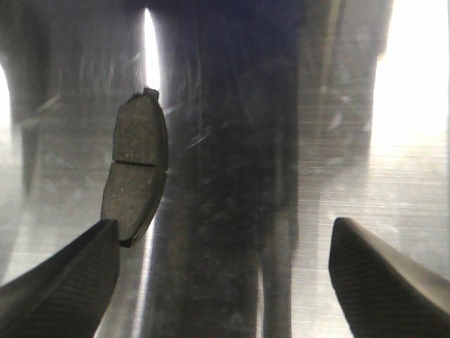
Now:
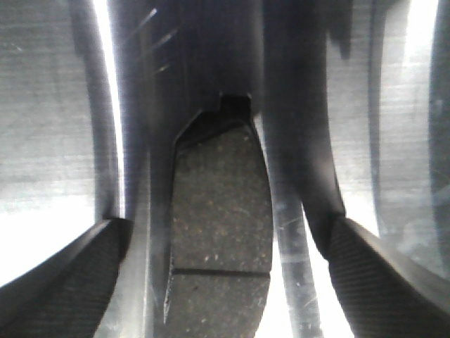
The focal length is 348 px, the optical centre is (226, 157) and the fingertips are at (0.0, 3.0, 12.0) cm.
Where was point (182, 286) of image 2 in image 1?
[114, 170]
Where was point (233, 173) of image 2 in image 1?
[142, 115]
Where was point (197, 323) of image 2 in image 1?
[119, 191]
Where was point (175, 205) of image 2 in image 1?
[116, 128]
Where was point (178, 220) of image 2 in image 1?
[116, 135]
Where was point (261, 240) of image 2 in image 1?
[152, 147]
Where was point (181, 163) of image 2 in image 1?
[121, 109]
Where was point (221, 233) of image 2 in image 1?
[134, 143]
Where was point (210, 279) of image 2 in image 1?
[127, 167]
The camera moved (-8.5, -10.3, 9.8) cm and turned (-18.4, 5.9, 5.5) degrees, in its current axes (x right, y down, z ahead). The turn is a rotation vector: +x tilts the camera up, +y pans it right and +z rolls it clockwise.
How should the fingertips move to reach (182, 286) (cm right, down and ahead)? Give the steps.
Match in image 1: (114, 170)
Lens distortion: small
With the camera's turn undone = (114, 170) rotated by (18.4, -5.9, -5.5) degrees = (64, 67)
Parallax in y = 67 − 286 = -219 px
Pixels from centre = 67 − 157 = -90 px
Depth = (focal length × move down − pixels from centre × move ahead) ÷ parallax = (348 × (-10.3) − (-90) × 9.8) ÷ (-219) = (-3584.4 − (-882)) ÷ (-219) = -2702.4 ÷ (-219) = 12.3 cm
Right of the camera = (x − centre x) × depth ÷ focal length = (182 − 226) × 12.3 ÷ 348 = -1.6 cm
Down from the camera = (y − centre y) × depth ÷ focal length = (286 − 157) × 12.3 ÷ 348 = 4.6 cm
Offset = (right, down, depth) − fingertips = (-1.6, 4.6, 12.3) − (0.0, 3.0, 12.0) = (-1.6, 1.6, 0.3) cm
Would closing now pinch that exact spot? maybe
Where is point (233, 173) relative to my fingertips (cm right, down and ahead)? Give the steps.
Match in image 1: (142, 115)
Lens distortion: small
With the camera's turn undone = (142, 115) rotated by (18.4, -5.9, -5.5) degrees = (83, 1)
Parallax in y = 1 − 173 = -172 px
Pixels from centre = 1 − 157 = -156 px
Depth = (focal length × move down − pixels from centre × move ahead) ÷ parallax = (348 × (-10.3) − (-156) × 9.8) ÷ (-172) = (-3584.4 − (-1528.8)) ÷ (-172) = -2055.6 ÷ (-172) = 12.0 cm
Right of the camera = (x − centre x) × depth ÷ focal length = (233 − 226) × 12.0 ÷ 348 = 0.2 cm
Down from the camera = (y − centre y) × depth ÷ focal length = (173 − 157) × 12.0 ÷ 348 = 0.6 cm
Offset = (right, down, depth) − fingertips = (0.2, 0.6, 12.0) − (0.0, 3.0, 12.0) = (0.2, -2.4, 0.0) cm
Would closing now pinch that exact spot? no
